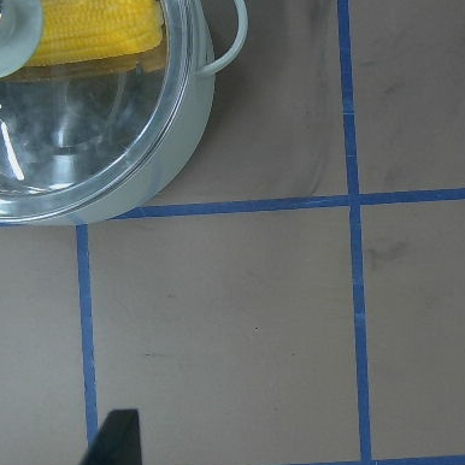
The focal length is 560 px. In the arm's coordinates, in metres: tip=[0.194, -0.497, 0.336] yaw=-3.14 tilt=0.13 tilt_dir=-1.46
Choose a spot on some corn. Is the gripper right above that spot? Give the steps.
Corn: at (110, 21)
Spot straight below the gripper: (285, 290)
Error right in the image ≈ -0.124 m
Error up in the image ≈ 0.204 m
Image right, in the arm's axes = (cos(yaw), sin(yaw)) = (cos(-3.14), sin(-3.14)) = (-1.000, -0.002)
Image up, in the arm's axes = (-sin(yaw), cos(yaw)) = (0.002, -1.000)
Move = error right × image right + error up × image up = -0.124 × (-1.000, -0.002) + 0.204 × (0.002, -1.000) = (0.124, -0.204) m
New position = tip + move = (0.194, -0.497) + (0.124, -0.204) = (0.318, -0.701) m
Length of the move = √(0.124² + (-0.204)²) = 0.239 m
Lined up (within 0.02 m)? 0.239 ≥ 0.02, so no
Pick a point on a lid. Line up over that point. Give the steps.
Lid: at (29, 143)
Spot straight below the gripper: (285, 290)
Error right in the image ≈ -0.204 m
Error up in the image ≈ 0.124 m
Image right, in the arm's axes = (cos(yaw), sin(yaw)) = (cos(-3.14), sin(-3.14)) = (-1.000, -0.002)
Image up, in the arm's axes = (-sin(yaw), cos(yaw)) = (0.002, -1.000)
Move = error right × image right + error up × image up = -0.204 × (-1.000, -0.002) + 0.124 × (0.002, -1.000) = (0.204, -0.124) m
New position = tip + move = (0.194, -0.497) + (0.204, -0.124) = (0.398, -0.621) m
Length of the move = √(0.204² + (-0.124)²) = 0.239 m
Lined up to begin with (within 0.02 m)? 0.239 ≥ 0.02, so no
